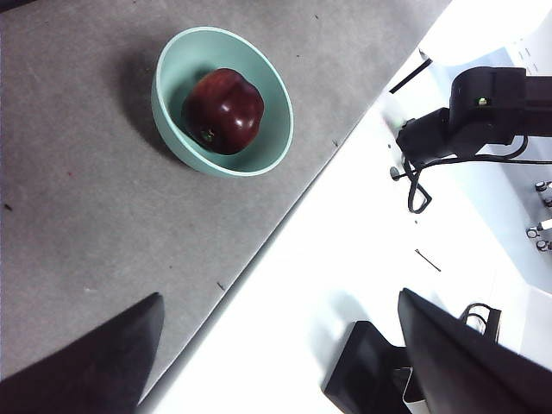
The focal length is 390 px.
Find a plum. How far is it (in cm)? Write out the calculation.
Pixel: (225, 111)
Opposite edges: (198, 142), (250, 83)
Apparent size = sqrt((250 - 198)**2 + (142 - 83)**2) = 79 px
Real size ~ 6.5 cm
Depth = focal length * real size / apparent size = 390 * 6.5 / 79 = 32.1 cm
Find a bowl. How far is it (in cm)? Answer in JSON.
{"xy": [278, 121], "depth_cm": 34.8}
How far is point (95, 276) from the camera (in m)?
0.27
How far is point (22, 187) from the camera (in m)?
0.25
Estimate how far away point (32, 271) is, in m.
0.25
